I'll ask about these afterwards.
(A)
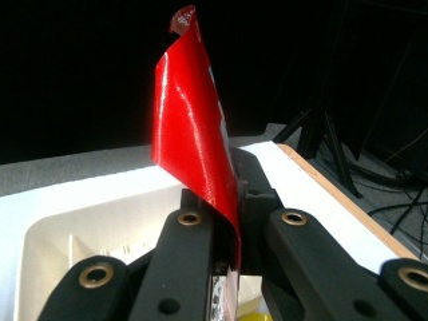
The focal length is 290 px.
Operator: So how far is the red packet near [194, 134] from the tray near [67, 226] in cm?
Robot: 29.2
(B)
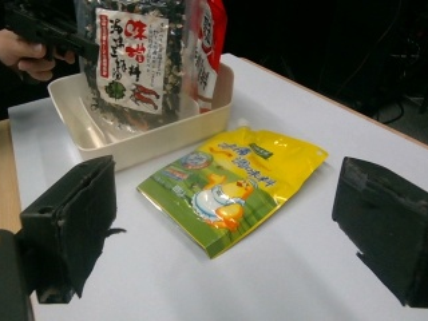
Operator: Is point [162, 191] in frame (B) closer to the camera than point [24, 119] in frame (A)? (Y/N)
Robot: Y.
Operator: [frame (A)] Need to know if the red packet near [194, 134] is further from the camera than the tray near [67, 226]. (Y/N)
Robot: N.
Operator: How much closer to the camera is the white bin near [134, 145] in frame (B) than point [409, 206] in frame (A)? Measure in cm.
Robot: 101.8
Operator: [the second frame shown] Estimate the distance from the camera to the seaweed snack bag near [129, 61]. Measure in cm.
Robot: 36.6
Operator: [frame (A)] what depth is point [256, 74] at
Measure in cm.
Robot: 141.3
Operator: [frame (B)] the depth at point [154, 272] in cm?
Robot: 27.1
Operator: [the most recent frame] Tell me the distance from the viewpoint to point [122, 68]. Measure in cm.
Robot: 37.3
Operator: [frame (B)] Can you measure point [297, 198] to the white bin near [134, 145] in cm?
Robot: 20.6
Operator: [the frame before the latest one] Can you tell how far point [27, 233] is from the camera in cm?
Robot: 27.8
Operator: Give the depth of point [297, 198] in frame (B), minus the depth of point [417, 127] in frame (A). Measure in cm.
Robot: -93.7
